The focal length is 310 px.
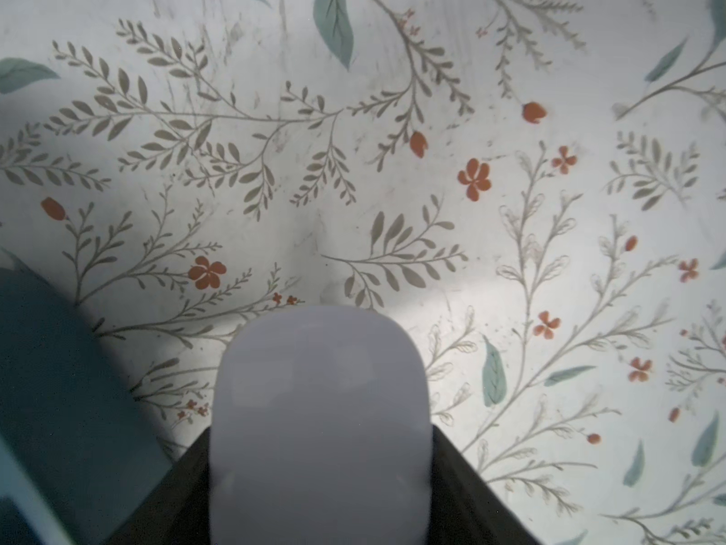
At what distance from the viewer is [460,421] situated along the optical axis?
164 millimetres

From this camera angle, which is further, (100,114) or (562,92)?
(562,92)

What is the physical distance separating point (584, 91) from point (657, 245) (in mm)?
84

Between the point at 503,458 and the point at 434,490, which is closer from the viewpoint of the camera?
the point at 434,490

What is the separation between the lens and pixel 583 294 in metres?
0.171

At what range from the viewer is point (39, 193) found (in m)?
0.105

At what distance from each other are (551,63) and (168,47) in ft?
0.548

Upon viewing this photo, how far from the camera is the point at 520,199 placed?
0.156 meters

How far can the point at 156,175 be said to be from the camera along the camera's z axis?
11.5 centimetres

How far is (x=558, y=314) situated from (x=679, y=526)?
14.9cm

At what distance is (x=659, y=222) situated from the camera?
0.575 ft

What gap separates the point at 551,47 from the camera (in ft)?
0.489

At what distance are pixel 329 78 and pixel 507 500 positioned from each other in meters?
0.217

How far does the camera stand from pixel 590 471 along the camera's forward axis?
0.187m

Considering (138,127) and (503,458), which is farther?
(503,458)

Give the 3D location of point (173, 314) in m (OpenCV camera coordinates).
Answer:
(-0.083, 0.017, 0.124)

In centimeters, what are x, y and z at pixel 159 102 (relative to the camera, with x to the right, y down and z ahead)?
(-8.2, -6.4, 11.2)
